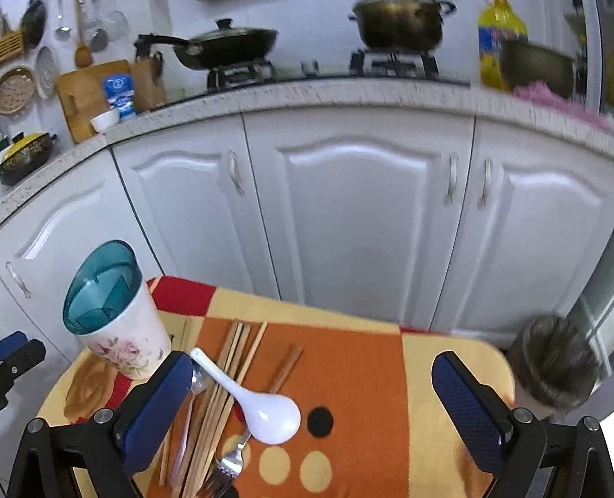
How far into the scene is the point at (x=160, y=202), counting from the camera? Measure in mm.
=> 738
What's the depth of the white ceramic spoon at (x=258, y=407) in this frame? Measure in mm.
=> 251
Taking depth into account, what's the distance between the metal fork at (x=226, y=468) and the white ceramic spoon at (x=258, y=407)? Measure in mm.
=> 74
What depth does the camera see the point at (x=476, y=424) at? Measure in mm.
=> 65
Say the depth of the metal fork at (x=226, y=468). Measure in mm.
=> 208
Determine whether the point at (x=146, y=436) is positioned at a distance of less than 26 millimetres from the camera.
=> no
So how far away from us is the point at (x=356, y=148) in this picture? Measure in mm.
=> 513
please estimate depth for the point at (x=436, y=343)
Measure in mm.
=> 305
